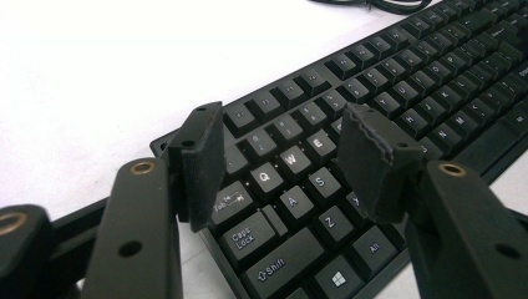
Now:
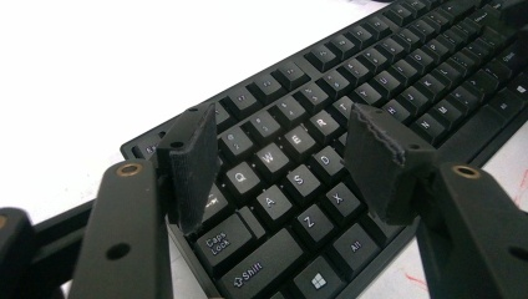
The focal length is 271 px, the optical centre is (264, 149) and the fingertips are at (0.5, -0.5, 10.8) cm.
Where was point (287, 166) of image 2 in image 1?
[308, 168]
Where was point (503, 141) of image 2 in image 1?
[519, 153]
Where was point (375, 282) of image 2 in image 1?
[392, 283]
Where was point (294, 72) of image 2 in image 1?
[316, 79]
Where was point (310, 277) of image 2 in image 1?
[331, 274]
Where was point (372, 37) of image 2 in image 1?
[391, 49]
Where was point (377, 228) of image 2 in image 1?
[396, 231]
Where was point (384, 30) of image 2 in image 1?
[402, 42]
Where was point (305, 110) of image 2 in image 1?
[326, 115]
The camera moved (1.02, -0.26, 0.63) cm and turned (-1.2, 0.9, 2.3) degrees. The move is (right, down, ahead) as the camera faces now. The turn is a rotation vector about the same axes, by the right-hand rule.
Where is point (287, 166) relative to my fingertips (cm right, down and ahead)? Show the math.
In image 1: (308, 168)
Lens distortion: small
With the camera's turn undone = (308, 168) rotated by (1.2, -0.9, -2.3) degrees = (304, 161)
Shift in x = 304 - 287 = 17 px
Pixels from centre = 304 - 264 = 40 px
Depth = (focal length * move right - pixels from centre * move ahead) / shift = (271 * 1.02 - 40 * 0.63) / 17 = (276.42 - 25.2) / 17 = 251.22 / 17 = 14.8 cm
Right of the camera = (x - centre x) * depth / focal length = (287 - 264) * 14.8 / 271 = 1.3 cm
Down from the camera = (y - centre y) * depth / focal length = (166 - 149) * 14.8 / 271 = 0.9 cm
From the fingertips = (right, down, depth) - fingertips = (1.3, 0.9, 14.8) - (0.5, -0.5, 10.8) = (0.8, 1.4, 4.0) cm
Between the fingers? no
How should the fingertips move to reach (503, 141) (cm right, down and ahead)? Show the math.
In image 1: (519, 153)
Lens distortion: small
With the camera's turn undone = (519, 153) rotated by (1.2, -0.9, -2.3) degrees = (511, 137)
Shift in x = 511 - 503 = 8 px, too small to triangulate
Depth ≈ 16.3 cm
Right of the camera ≈ 14.6 cm
Down from the camera ≈ -0.5 cm
From the fingertips = (right, down, depth) - fingertips = (14.6, -0.5, 16.3) - (0.5, -0.5, 10.8) = (14.1, 0.0, 5.5) cm
Between the fingers? no
